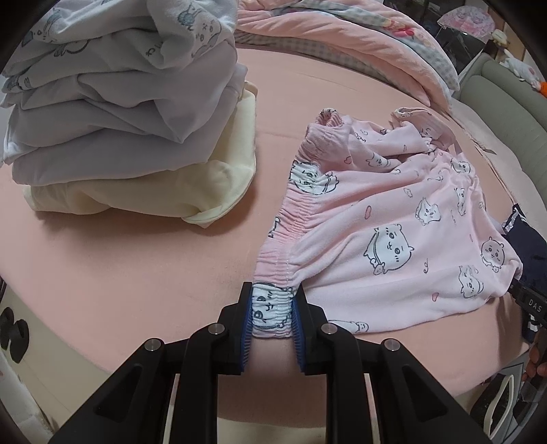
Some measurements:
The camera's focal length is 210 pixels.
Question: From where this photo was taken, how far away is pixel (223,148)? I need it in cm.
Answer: 14.3 centimetres.

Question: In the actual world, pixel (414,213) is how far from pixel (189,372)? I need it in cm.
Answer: 19.7 centimetres.

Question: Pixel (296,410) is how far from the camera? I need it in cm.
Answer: 9.3 centimetres.

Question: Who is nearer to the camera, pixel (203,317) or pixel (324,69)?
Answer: Pixel (203,317).

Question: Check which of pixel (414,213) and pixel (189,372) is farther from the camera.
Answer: Pixel (414,213).

